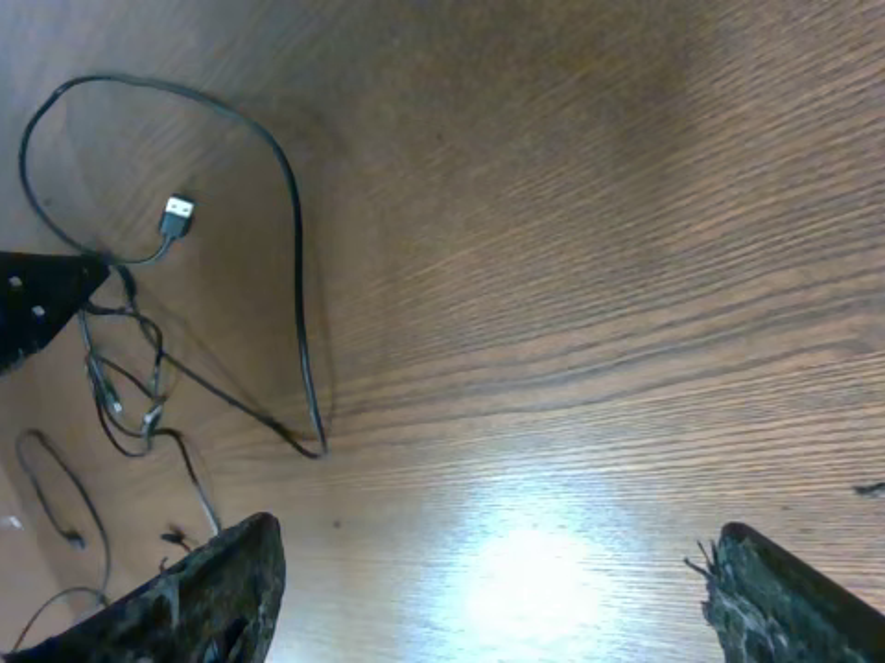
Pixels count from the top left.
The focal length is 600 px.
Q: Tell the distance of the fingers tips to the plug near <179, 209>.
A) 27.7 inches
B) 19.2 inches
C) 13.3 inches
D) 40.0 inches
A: C
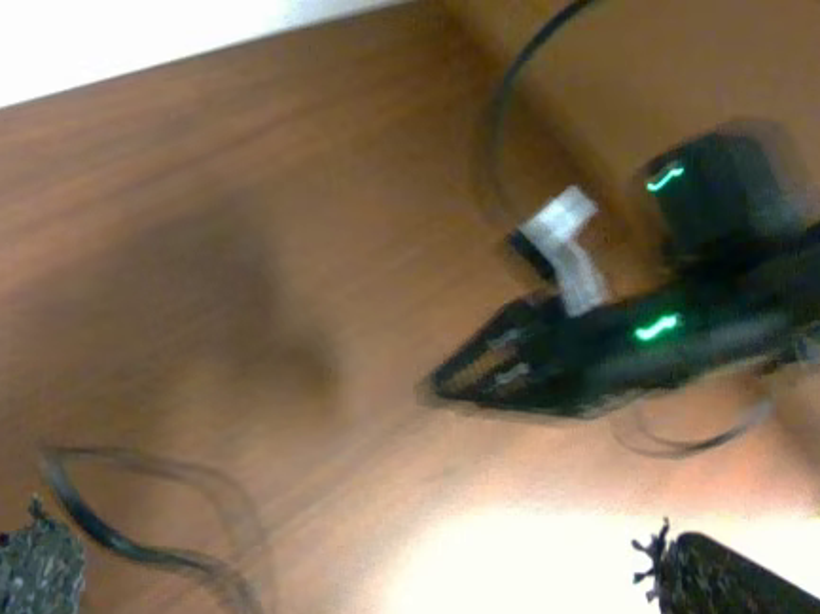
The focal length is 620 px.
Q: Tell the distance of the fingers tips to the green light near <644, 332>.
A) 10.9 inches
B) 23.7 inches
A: A
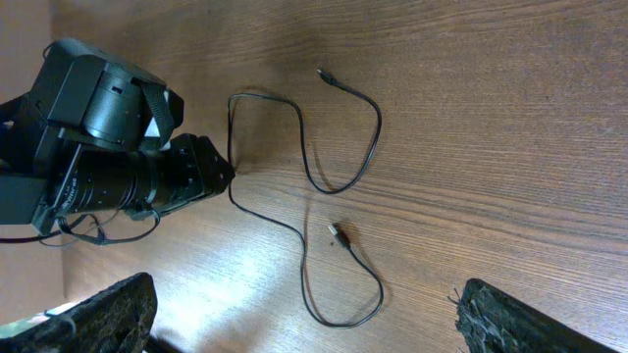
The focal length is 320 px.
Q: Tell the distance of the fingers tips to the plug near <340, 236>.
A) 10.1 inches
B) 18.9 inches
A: A
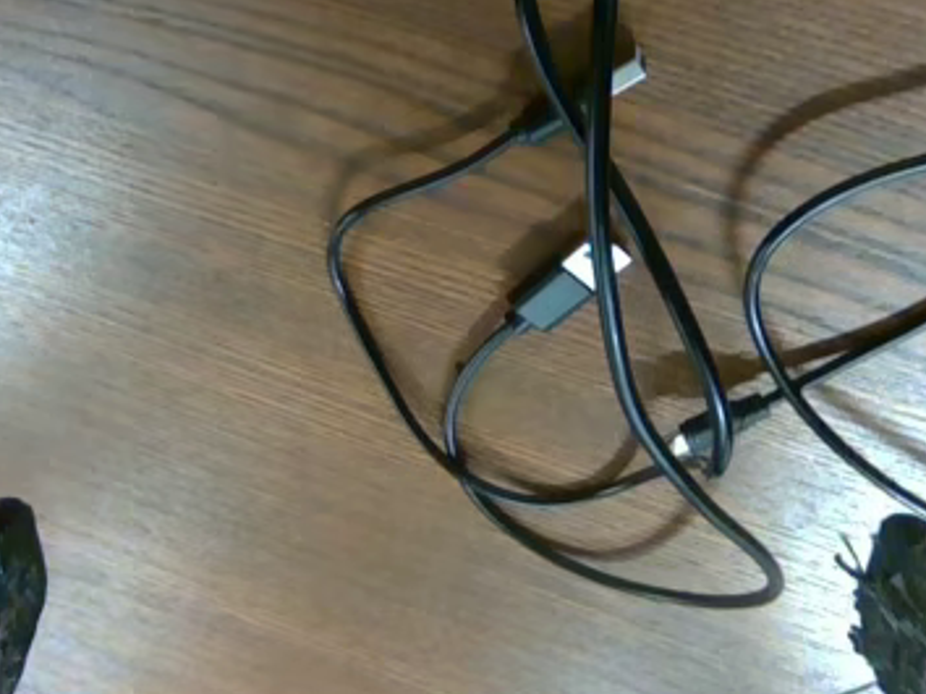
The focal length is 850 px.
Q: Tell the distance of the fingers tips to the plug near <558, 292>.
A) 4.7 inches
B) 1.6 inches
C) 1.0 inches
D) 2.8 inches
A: A
